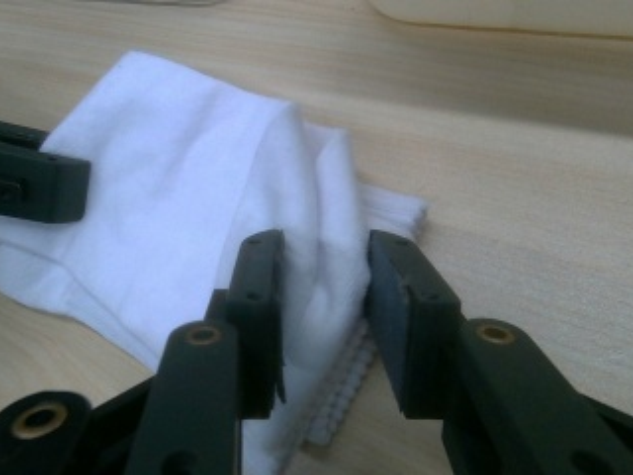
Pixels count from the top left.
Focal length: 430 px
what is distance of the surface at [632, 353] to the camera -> 10.6 cm
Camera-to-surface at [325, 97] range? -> 15.1 cm
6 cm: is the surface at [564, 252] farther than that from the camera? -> yes
